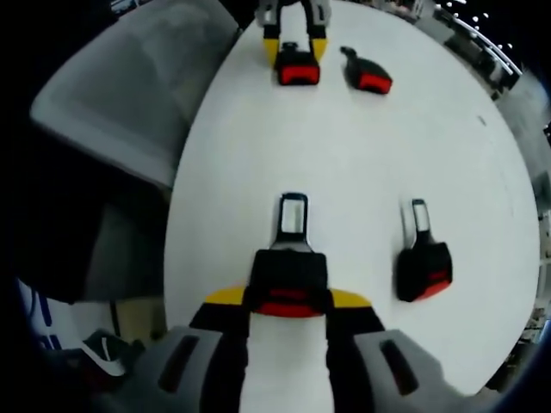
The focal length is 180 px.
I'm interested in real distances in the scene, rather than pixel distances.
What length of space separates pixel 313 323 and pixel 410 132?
0.228 m

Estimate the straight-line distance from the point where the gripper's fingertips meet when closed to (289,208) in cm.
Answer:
6.6

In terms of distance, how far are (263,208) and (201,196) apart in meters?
0.056

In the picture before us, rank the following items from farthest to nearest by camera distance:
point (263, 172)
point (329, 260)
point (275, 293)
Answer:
point (263, 172), point (329, 260), point (275, 293)

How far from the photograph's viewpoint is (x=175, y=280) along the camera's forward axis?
0.423 feet

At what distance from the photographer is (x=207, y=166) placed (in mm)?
156

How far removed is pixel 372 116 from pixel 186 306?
0.268m

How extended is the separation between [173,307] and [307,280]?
4.67 inches

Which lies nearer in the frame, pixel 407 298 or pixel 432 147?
pixel 407 298

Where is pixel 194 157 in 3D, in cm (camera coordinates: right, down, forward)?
(-8.6, -5.2, 15.9)

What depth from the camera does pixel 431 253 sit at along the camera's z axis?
105 mm

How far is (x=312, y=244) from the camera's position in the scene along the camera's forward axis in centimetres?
13.5

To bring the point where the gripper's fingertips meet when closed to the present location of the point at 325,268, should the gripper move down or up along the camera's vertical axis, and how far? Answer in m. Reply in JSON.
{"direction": "up", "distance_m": 0.022}

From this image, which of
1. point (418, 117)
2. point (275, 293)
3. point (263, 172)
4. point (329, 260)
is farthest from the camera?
point (418, 117)

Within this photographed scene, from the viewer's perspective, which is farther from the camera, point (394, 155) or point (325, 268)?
point (394, 155)

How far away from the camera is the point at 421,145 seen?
0.522ft

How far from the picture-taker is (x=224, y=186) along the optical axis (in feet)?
0.492

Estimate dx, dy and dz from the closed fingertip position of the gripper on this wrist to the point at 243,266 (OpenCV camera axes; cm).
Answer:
(-3.3, -2.0, 0.7)

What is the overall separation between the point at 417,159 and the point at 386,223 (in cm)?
9.2

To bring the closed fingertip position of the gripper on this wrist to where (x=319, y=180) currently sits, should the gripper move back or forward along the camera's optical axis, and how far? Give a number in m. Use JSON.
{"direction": "forward", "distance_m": 0.023}

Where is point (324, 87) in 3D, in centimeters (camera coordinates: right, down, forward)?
(5.3, -15.3, 18.3)

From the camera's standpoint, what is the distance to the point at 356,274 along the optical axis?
0.419ft

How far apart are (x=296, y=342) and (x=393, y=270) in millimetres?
98

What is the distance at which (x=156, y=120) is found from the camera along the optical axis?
0.143m

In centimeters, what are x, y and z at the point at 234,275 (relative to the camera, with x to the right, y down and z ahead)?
(-3.6, 5.0, 13.0)

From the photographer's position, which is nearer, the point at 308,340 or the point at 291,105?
the point at 308,340

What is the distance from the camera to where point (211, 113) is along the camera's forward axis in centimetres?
17.6
